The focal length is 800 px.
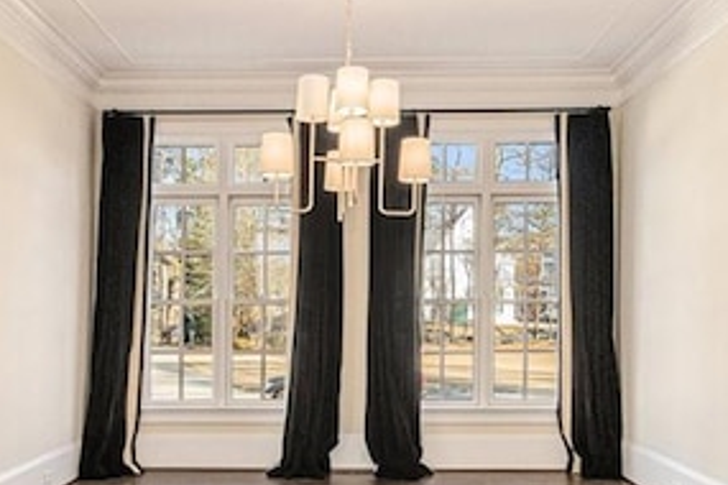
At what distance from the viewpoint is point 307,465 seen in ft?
19.1

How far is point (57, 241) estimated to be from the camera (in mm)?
5510

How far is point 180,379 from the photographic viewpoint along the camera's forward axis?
6.22m

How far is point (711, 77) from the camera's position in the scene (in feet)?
15.3

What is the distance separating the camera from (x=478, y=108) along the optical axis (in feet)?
20.2

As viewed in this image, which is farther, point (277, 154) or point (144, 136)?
point (144, 136)

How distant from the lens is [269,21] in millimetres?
5058

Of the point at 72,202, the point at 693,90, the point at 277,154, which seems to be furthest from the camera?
the point at 72,202

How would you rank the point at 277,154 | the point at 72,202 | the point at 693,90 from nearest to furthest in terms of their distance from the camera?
1. the point at 277,154
2. the point at 693,90
3. the point at 72,202

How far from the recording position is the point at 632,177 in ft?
19.5

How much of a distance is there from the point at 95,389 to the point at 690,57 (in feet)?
15.2

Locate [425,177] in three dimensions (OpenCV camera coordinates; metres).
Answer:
(0.31, -0.33, 4.24)

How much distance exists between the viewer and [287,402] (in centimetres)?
596

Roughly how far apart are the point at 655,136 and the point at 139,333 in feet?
13.0

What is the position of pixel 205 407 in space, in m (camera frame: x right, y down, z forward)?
(-1.25, 1.30, 6.13)

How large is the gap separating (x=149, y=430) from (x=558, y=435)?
124 inches

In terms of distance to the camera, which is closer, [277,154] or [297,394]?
[277,154]

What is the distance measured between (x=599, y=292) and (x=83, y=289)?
390 cm

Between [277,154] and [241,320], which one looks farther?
[241,320]

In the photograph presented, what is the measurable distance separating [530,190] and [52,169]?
11.8 feet

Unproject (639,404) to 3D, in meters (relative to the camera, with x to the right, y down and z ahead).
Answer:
(1.94, 1.16, 5.69)

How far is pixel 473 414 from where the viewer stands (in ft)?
20.1

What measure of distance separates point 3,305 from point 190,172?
6.99 feet
